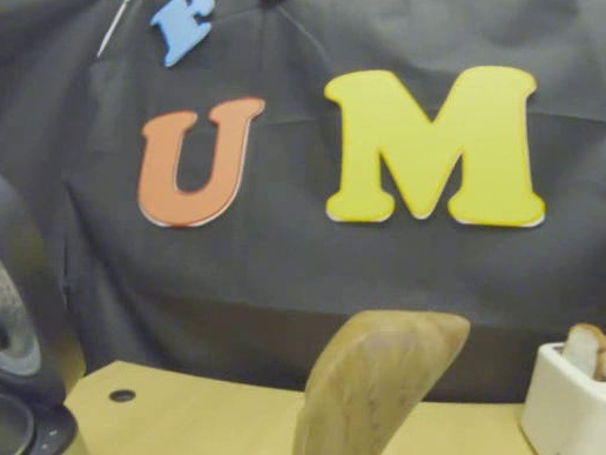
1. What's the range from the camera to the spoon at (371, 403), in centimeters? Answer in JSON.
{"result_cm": 7.7}
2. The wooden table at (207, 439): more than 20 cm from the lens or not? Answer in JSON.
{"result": true}
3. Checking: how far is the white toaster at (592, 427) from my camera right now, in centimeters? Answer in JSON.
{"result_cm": 28.4}
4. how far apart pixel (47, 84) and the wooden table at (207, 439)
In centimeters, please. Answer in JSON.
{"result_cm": 114.8}
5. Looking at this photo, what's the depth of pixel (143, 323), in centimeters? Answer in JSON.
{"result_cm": 83.7}
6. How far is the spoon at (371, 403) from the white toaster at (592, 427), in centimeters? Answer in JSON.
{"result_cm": 41.4}
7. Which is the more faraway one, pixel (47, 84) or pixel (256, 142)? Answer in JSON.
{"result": "pixel (47, 84)"}
